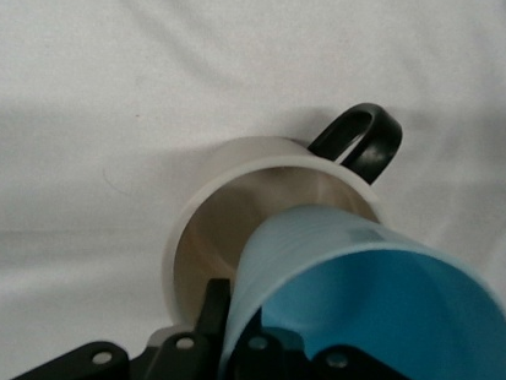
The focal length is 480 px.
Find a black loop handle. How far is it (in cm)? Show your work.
Position in the image: (366, 123)
Opposite edges: (342, 163), (385, 111)
Apparent size = sqrt((385 - 342)^2 + (163 - 111)^2) = 67 px
True size ≈ 3.1 cm
Distance from the camera = focal length * true size / apparent size = 480 * 3.1 / 67 = 22.2 cm
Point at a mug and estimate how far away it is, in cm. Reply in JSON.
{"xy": [239, 197], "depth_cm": 25.9}
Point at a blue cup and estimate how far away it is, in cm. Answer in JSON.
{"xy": [335, 277], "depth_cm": 20.7}
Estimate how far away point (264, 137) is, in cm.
25.9
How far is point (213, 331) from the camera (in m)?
0.128
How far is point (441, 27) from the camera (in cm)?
26.4
